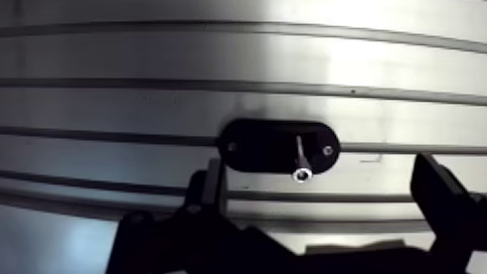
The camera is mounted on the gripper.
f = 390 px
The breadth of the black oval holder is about 0.046 m.
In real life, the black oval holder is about 0.105 m long.
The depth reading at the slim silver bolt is 0.293 m.
